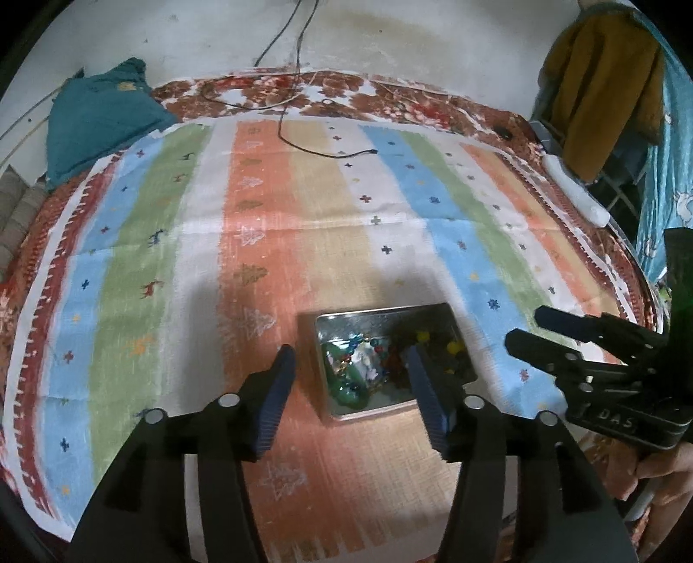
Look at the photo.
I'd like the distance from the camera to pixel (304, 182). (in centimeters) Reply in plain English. 43.9 centimetres from the camera.
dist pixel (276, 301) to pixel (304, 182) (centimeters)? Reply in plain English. The distance is about 24.5 centimetres.
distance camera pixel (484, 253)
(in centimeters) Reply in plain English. I'd estimate 43.1 centimetres.
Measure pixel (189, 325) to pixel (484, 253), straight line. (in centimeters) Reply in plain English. Roughly 46.4 centimetres.
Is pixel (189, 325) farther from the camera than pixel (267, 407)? Yes.
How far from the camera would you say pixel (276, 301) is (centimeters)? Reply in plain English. 29.8 centimetres or so.
